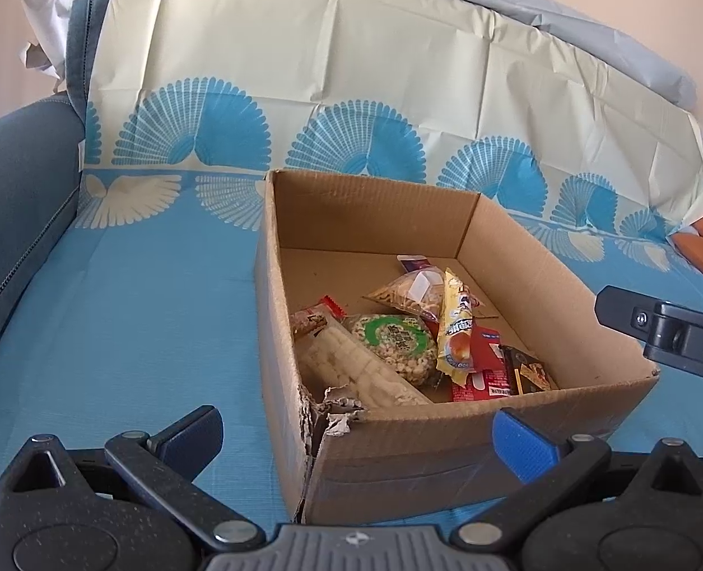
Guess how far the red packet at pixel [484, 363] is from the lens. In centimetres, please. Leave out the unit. 36.1
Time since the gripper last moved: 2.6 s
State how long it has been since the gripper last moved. 2.6 s
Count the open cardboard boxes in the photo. There is one open cardboard box.
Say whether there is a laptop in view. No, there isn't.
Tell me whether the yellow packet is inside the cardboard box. Yes, the yellow packet is inside the cardboard box.
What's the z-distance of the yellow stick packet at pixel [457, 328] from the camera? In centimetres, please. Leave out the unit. 35.2
